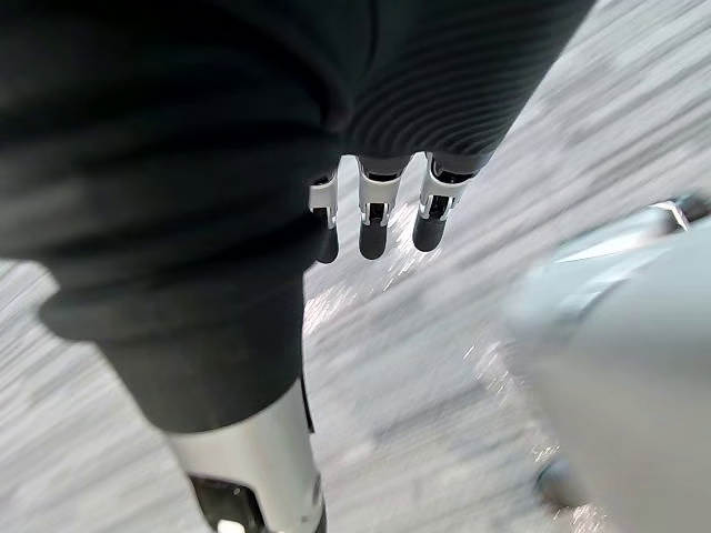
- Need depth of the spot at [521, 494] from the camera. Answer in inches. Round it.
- about 18 inches
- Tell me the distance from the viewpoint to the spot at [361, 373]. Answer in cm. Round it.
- about 56 centimeters
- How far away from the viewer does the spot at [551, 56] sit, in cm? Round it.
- about 7 centimeters
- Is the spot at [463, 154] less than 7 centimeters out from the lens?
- no
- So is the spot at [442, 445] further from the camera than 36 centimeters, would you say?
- yes
